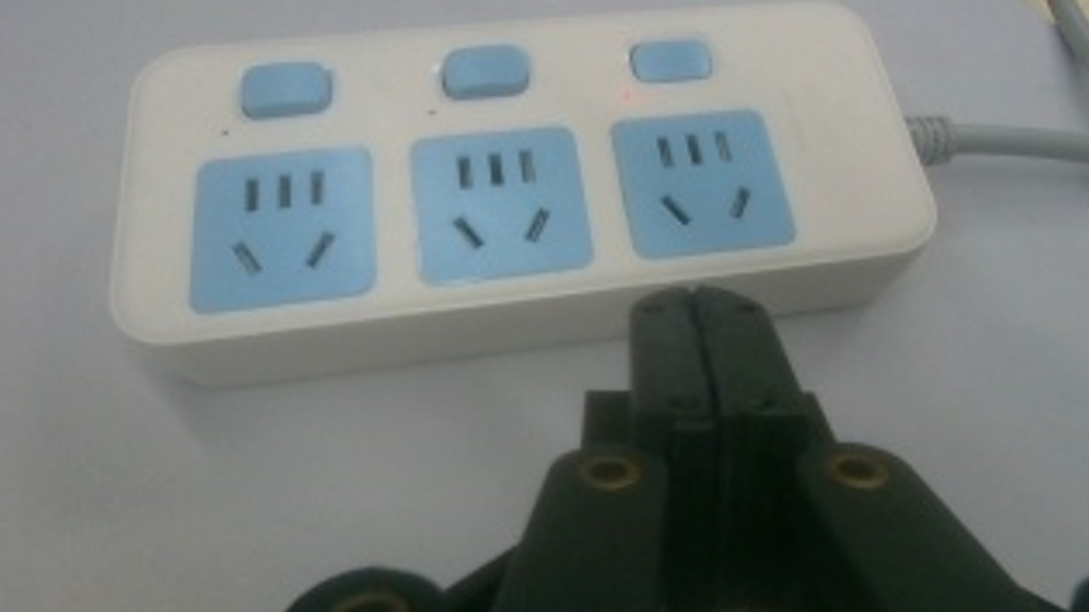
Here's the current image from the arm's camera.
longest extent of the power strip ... 17 centimeters
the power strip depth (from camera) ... 15 centimeters
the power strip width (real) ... 7 centimeters
